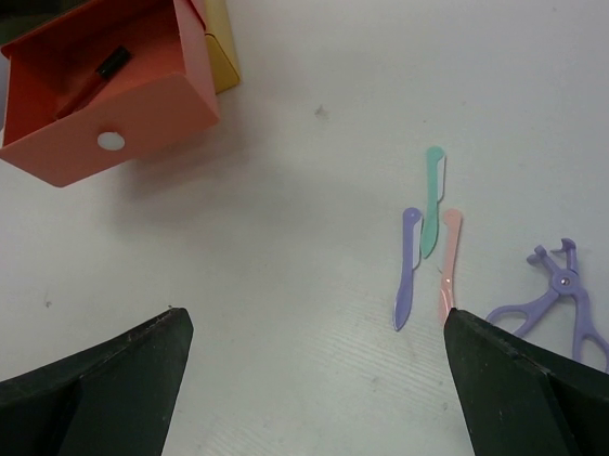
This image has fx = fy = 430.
Suppose the red drawer at pixel (108,103) gets flicked horizontally so it leaves the picture as soon as possible. Does it go left or right?
left
If the gripper moved left, as seen from its wrist camera, would that carry it toward the purple scissor-like curler?
no
